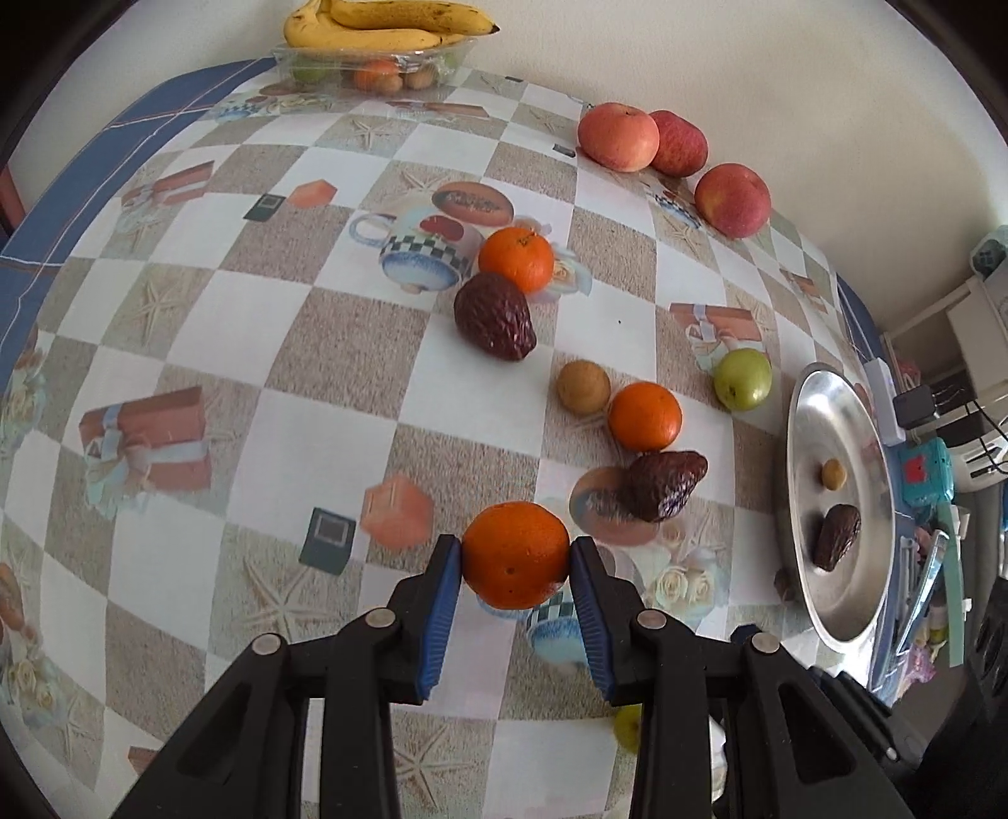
- Turning the photo upside down by flipping it top to bottom, on which side would the green fruit at column 743, row 377 appear, right or left?
A) left
B) right
- B)
- Swinging the camera right or left would put the dark fruit at column 659, row 482 farther from the centre of view. Which is it?
A) right
B) left
- B)
- Sliding the green fruit at column 743, row 377 away from the small tan fruit at column 583, row 382? Push it left or right, as the camera sees it?
A) left
B) right
- B)
- Which vertical edge of the frame is the closest one to the dark fruit at column 659, row 482, left or right?
A) left
B) right
- B)
